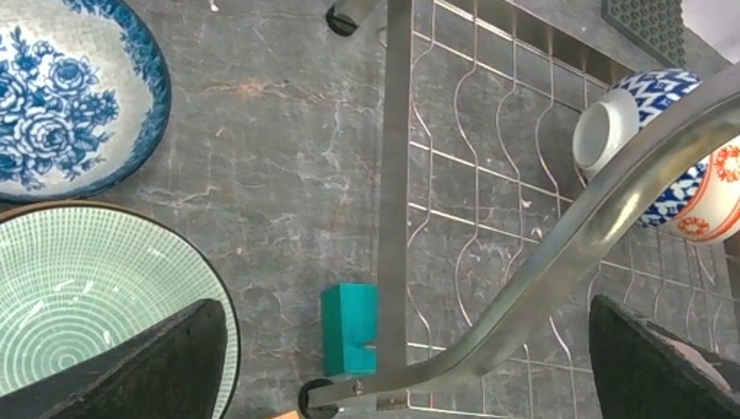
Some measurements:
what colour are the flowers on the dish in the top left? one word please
blue
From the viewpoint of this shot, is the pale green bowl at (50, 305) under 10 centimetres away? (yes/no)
No
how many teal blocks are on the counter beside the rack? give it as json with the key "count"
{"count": 1}
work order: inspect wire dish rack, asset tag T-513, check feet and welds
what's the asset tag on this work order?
the asset tag is T-513.
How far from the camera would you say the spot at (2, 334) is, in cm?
The camera is 25.9 centimetres from the spot at (2, 334).
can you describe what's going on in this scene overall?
a metal wire rack stands on a grey, marbled-looking surface, with some patterned crockery on its right side. two round dishes sit to the left of the rack, and a small teal block is near its base. dark gripper fingers poke in from the bottom corners.
